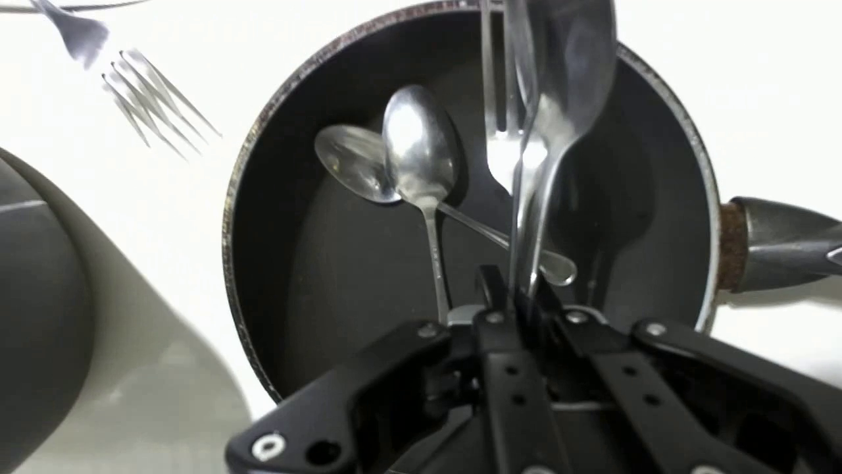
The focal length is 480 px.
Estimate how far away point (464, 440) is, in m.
0.088
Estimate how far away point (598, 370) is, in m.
0.099
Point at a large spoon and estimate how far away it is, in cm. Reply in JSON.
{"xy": [349, 145], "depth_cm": 21.0}
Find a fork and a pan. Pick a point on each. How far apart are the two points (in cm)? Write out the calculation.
Fork: pixel (145, 94), depth ≈ 21.4 cm
Pan: pixel (325, 257), depth ≈ 22.9 cm
Gap in the image plane ≈ 10.6 cm
Depth gap = 22.9 - 21.4 = 1.5 cm
Total distance = sqrt(gap in the image plane^2 + depth gap^2) = sqrt(10.6^2 + 1.5^2) = 10.7 cm
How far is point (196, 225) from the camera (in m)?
0.229
